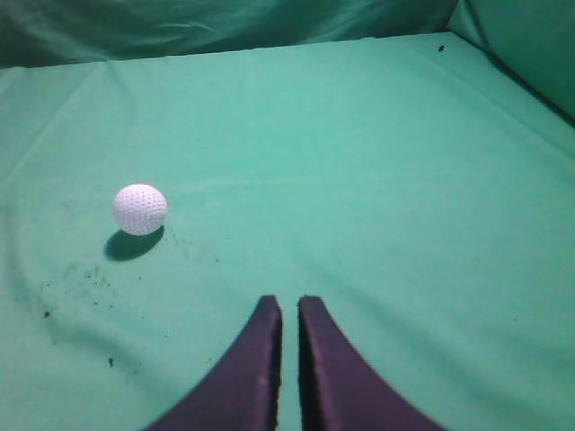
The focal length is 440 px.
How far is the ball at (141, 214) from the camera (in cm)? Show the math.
Physical span ≈ 3.8 cm
Edges: (141, 184), (141, 235)
Apparent span = 235 − 184 = 51 px
Distance = focal length × physical span ÷ apparent span = 440 × 3.8 ÷ 51 = 32.8 cm
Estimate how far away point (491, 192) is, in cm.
35.4
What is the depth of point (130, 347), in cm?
26.2
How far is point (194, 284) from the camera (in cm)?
29.7
